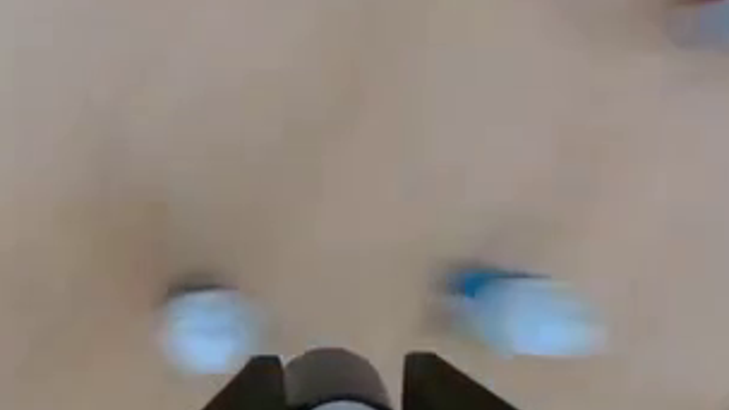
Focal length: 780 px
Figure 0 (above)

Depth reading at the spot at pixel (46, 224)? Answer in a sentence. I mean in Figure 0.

The photo places the spot at pixel (46, 224) at a depth of 0.183 meters.

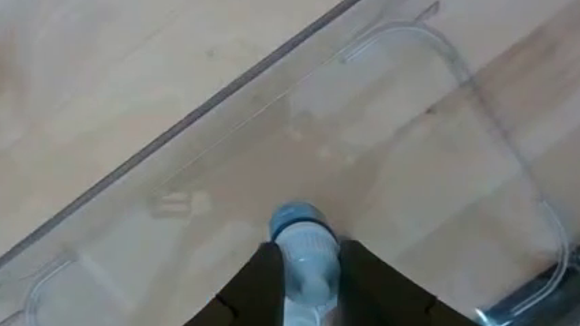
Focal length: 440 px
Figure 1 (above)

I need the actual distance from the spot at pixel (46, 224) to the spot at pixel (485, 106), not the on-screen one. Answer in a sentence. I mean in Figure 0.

The estimated distance from the spot at pixel (485, 106) to the spot at pixel (46, 224) is 0.120 meters.

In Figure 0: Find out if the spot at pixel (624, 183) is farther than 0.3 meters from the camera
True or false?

False

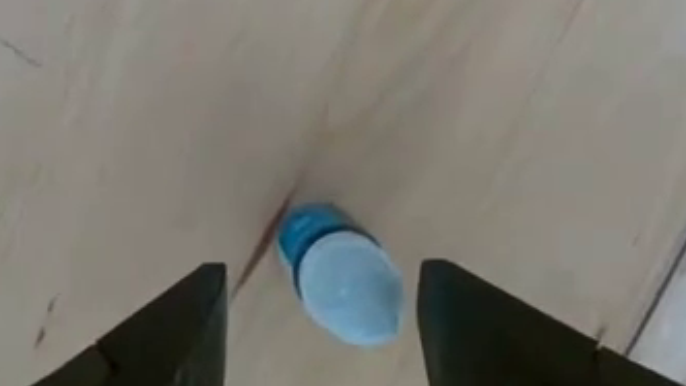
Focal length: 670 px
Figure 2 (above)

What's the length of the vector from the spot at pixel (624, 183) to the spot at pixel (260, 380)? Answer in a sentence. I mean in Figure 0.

Going straight from the spot at pixel (624, 183) to the spot at pixel (260, 380) covers 0.168 meters.

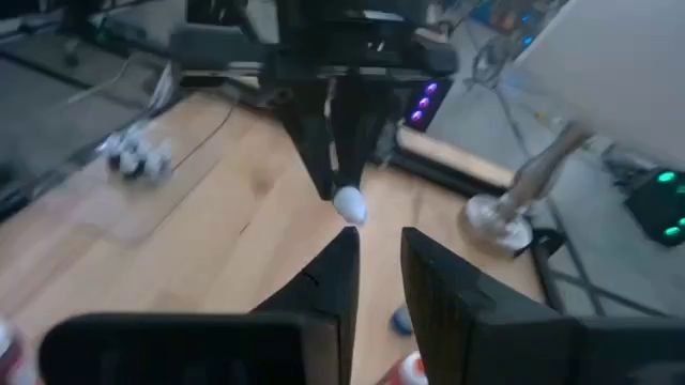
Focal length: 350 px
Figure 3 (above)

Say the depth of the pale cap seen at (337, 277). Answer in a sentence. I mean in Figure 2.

The pale cap seen at (337, 277) is at a depth of 0.108 meters.

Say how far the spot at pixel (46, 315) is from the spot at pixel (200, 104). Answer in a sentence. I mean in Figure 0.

The 3D distance between the spot at pixel (46, 315) and the spot at pixel (200, 104) comes to 0.066 meters.

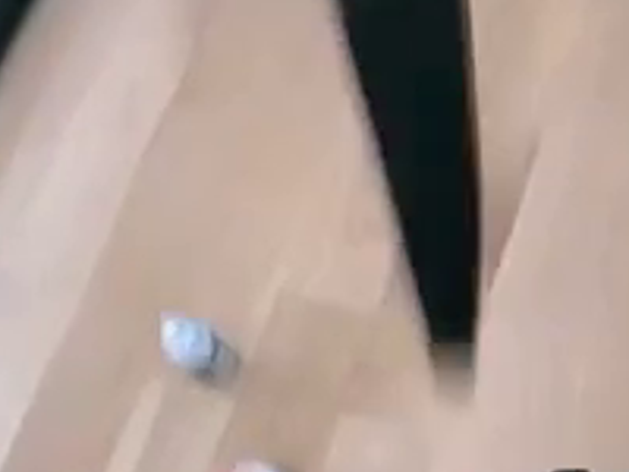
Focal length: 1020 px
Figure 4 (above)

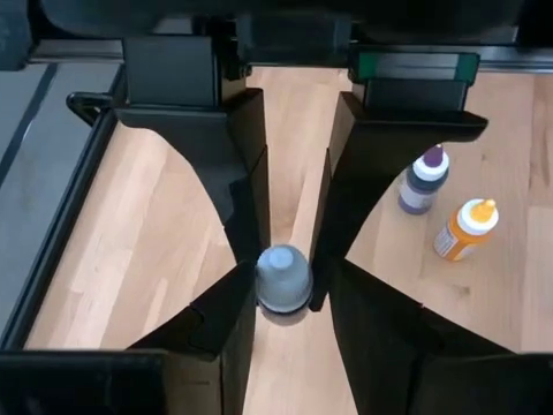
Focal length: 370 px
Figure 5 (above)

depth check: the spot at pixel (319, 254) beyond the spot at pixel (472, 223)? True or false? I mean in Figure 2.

False

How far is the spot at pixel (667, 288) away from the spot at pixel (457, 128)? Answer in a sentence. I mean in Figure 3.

The direct distance between the spot at pixel (667, 288) and the spot at pixel (457, 128) works out to 1.815 meters.

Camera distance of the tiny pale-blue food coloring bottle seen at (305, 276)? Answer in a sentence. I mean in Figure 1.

The camera sees the tiny pale-blue food coloring bottle seen at (305, 276) at a depth of 0.094 meters.

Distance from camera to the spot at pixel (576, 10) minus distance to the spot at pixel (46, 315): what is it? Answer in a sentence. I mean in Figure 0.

Taking the spot at pixel (46, 315) as the reference, the spot at pixel (576, 10) is farther away by 0.044 meters.

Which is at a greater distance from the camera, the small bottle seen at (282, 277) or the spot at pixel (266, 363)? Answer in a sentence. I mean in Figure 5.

Comparing the small bottle seen at (282, 277) with the spot at pixel (266, 363), the object at greater depth is the spot at pixel (266, 363).

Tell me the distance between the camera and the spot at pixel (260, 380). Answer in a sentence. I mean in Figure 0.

The z-distance from the camera to the spot at pixel (260, 380) is 0.093 meters.

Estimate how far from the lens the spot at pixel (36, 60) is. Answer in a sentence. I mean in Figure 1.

The range from the camera to the spot at pixel (36, 60) is 0.178 meters.

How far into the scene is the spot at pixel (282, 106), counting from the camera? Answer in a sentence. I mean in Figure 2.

The estimated depth of the spot at pixel (282, 106) from the camera is 0.143 meters.

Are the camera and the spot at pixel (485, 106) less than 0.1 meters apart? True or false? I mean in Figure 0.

False

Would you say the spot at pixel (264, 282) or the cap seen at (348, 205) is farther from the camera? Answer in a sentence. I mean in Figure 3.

Between the spot at pixel (264, 282) and the cap seen at (348, 205), the greater distance from the camera belongs to the spot at pixel (264, 282).

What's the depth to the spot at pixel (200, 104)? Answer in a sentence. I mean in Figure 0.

The z-distance from the camera to the spot at pixel (200, 104) is 0.195 meters.

